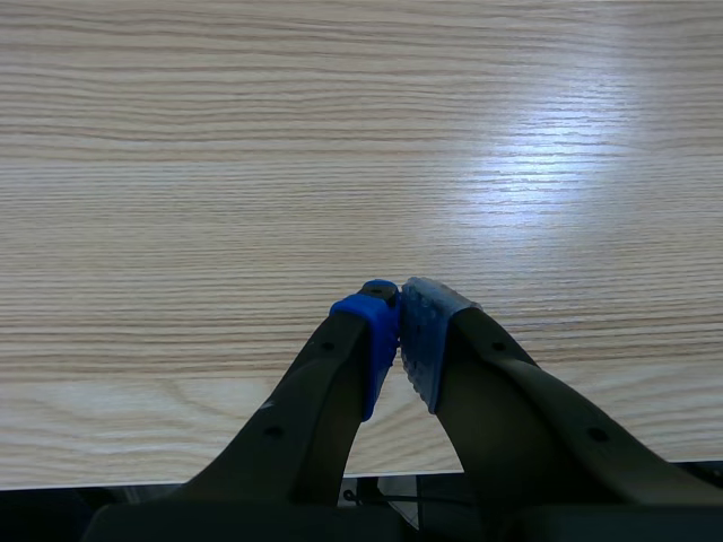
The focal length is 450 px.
**If I'm looking through this camera, how far away is the point at (456, 105) (mm)? Roughly is fine. Answer in JSON.**
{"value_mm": 187}

**Estimate the true distance between the point at (456, 105) and the point at (573, 23). I need it in mm. Roughly is fine. Answer in JSON.**
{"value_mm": 71}

**What's the depth of the point at (497, 252) in this frame (mm)? Roughly is fine. Answer in JSON.**
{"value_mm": 173}

**Which is farther away in this picture, the point at (573, 23) or the point at (373, 241)? Answer in JSON.**
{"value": "point at (573, 23)"}

**Given the point at (575, 140) and the point at (84, 440), return the one farther from the camera. Answer in JSON.**
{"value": "point at (575, 140)"}

**What is the distance between the camera and the point at (663, 72) (mm)? Roughly is fine. Answer in JSON.**
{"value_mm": 194}

